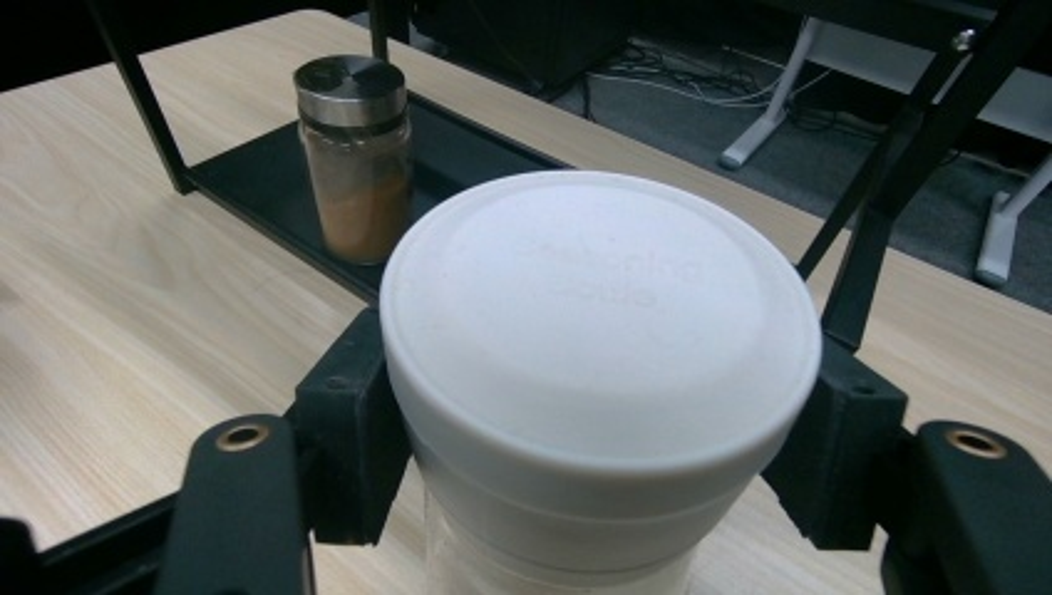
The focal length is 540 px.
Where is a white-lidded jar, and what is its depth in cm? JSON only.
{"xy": [601, 321], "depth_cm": 7.0}
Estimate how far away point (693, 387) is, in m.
0.06
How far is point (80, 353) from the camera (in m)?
0.30
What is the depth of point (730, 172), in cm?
179.7
